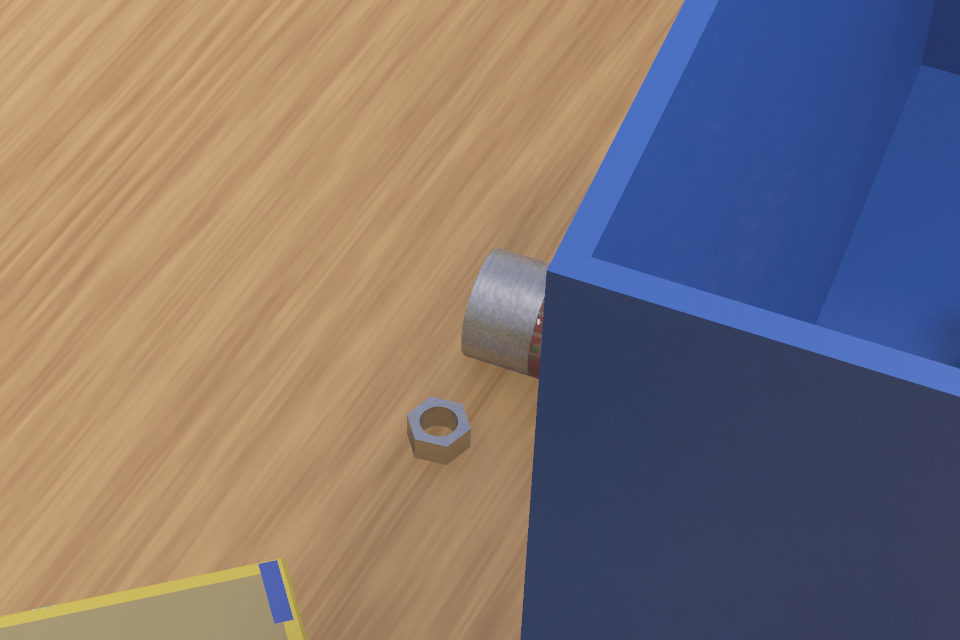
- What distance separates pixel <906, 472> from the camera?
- 31.2 cm
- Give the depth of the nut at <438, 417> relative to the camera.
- 57.5 cm
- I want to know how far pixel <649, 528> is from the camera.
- 33.9 cm
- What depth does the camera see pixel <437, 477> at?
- 56.7 cm
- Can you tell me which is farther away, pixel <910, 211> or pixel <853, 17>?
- pixel <910, 211>
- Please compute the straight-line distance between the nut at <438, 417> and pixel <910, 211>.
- 13.3 cm
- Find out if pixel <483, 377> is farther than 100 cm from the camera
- no
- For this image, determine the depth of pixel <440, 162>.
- 63.2 cm
